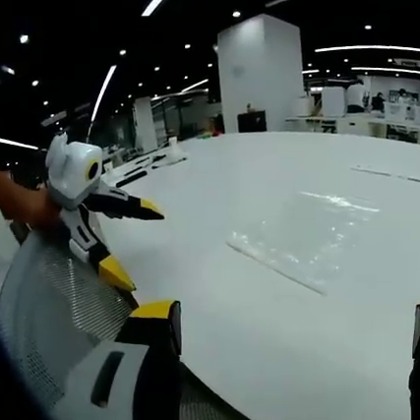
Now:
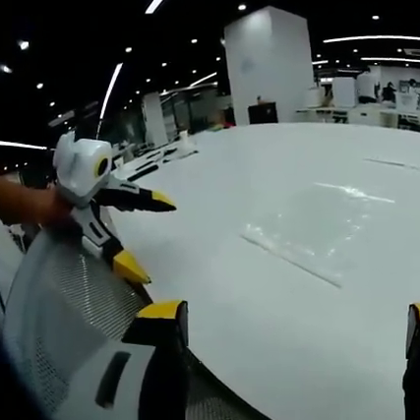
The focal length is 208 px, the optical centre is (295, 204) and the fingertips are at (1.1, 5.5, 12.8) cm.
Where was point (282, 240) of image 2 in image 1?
[267, 247]
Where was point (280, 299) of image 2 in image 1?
[265, 305]
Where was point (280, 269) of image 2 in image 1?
[265, 276]
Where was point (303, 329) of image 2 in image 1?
[288, 335]
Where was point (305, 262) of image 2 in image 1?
[289, 269]
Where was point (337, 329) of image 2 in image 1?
[323, 335]
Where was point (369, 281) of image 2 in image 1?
[354, 288]
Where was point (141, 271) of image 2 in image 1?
[126, 278]
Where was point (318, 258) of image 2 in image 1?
[302, 266]
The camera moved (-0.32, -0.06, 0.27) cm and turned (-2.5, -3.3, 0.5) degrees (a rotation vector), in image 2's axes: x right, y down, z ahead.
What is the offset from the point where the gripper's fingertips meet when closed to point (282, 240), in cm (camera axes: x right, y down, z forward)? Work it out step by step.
Same point in image 1: (267, 247)
Lens distortion: small
Corrected for the turn = (267, 247) rotated by (2.5, 3.3, -0.5) degrees = (280, 238)
Parallax in x = 280 - 282 = -2 px, too small to triangulate
Depth by eye ≈ 28.9 cm
Right of the camera = (x - centre x) * depth / focal length = (282 - 295) * 28.9 / 208 = -1.8 cm
Down from the camera = (y - centre y) * depth / focal length = (240 - 204) * 28.9 / 208 = 5.0 cm
From the fingertips = (right, down, depth) - fingertips = (-1.8, 5.0, 28.9) - (1.1, 5.5, 12.8) = (-2.9, -0.5, 16.1) cm
Between the fingers? no
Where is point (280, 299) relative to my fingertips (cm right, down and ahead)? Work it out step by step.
Same point in image 1: (265, 305)
Lens distortion: too large to triangulate
Depth by eye ≈ 20.3 cm
Right of the camera ≈ -1.6 cm
Down from the camera ≈ 10.1 cm
From the fingertips = (right, down, depth) - fingertips = (-1.6, 10.1, 20.3) - (1.1, 5.5, 12.8) = (-2.7, 4.6, 7.5) cm
Between the fingers? no
